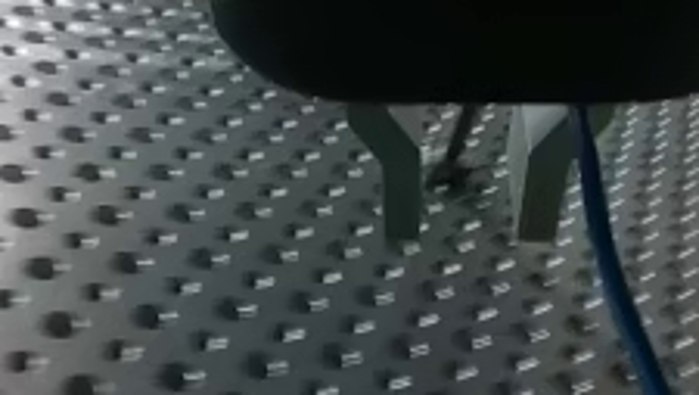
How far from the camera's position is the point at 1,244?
0.233m

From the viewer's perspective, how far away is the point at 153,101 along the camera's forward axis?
31.1 centimetres

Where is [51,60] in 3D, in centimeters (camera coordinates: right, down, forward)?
(-9.7, -4.5, 31.5)

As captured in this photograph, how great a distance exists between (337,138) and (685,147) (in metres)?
0.169

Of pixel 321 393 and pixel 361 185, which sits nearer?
pixel 321 393

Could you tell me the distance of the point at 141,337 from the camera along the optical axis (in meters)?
0.218

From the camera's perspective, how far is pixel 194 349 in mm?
220

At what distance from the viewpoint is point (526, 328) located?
26.2 cm

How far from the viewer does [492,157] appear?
345 millimetres

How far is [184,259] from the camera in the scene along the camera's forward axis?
0.249 meters

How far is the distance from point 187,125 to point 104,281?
0.085m

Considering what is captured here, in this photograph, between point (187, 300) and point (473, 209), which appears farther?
point (473, 209)

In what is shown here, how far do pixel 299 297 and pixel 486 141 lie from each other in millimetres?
133

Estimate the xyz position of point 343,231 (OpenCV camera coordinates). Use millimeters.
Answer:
(-2, 10, 276)

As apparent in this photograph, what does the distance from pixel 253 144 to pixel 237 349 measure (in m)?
0.097

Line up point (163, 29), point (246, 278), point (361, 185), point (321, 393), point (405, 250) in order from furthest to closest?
1. point (163, 29)
2. point (361, 185)
3. point (405, 250)
4. point (246, 278)
5. point (321, 393)

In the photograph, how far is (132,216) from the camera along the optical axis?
0.256m

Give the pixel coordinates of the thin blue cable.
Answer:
(641, 359)
